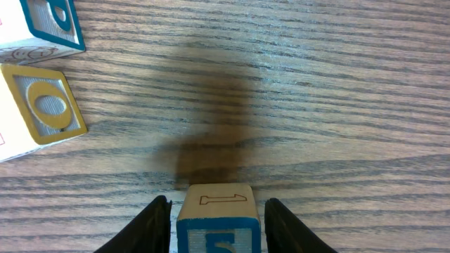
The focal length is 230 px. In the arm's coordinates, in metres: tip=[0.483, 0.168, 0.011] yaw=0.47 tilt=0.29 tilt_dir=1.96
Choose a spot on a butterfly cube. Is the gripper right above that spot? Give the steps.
Butterfly cube: at (41, 119)
Going straight down, the gripper lands at: (222, 209)
Error right in the image ≈ -0.067 m
Error up in the image ≈ 0.038 m
Image right, in the arm's axes = (cos(yaw), sin(yaw)) = (cos(0.47), sin(0.47)) = (0.892, 0.453)
Image up, in the arm's axes = (-sin(yaw), cos(yaw)) = (-0.453, 0.892)
Move = error right * image right + error up * image up = -0.067 * (0.892, 0.453) + 0.038 * (-0.453, 0.892) = (-0.077, 0.004) m
Target = tip + move = (0.483, 0.168) + (-0.077, 0.004) = (0.406, 0.172) m
Length of the move = sqrt((-0.077)^2 + 0.004^2) = 0.077 m
Lined up (within 0.02 m)? 0.077 >= 0.02, so no
